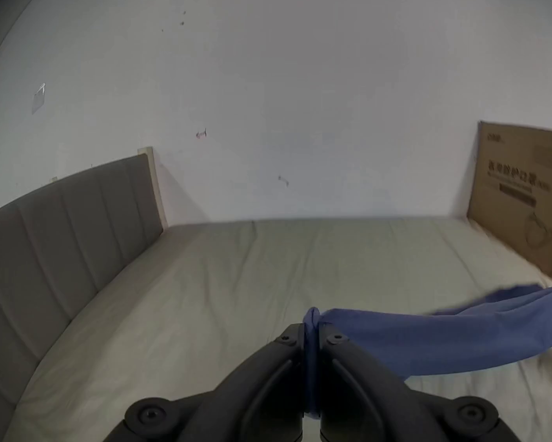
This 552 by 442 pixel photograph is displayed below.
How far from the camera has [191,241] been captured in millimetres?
834

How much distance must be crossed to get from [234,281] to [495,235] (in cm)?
105.5

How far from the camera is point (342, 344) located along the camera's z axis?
3.08 inches

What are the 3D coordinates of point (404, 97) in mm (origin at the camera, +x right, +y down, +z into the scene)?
(507, -523, 726)

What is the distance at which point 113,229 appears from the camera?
2.183 feet

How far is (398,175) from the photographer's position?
852mm

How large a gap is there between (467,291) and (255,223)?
794 millimetres

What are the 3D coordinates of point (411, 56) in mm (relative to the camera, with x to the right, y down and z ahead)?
(525, -708, 647)

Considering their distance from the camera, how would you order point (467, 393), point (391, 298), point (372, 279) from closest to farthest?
point (467, 393)
point (391, 298)
point (372, 279)

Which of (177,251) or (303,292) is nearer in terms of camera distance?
(303,292)

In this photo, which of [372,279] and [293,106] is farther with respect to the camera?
[293,106]

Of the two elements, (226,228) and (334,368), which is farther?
(226,228)

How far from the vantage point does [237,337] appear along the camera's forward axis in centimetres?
39.0

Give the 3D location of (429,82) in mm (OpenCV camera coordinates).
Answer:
(621, -610, 677)

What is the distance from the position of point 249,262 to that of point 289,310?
239 millimetres

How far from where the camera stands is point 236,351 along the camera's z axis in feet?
1.175

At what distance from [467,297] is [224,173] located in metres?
0.960

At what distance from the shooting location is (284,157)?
0.886 metres

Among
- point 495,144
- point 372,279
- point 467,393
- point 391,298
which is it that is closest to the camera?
point 467,393

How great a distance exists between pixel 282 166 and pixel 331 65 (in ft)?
1.513

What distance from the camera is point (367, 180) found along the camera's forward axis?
0.879m

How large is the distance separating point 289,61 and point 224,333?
920mm

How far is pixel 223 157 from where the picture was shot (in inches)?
35.79
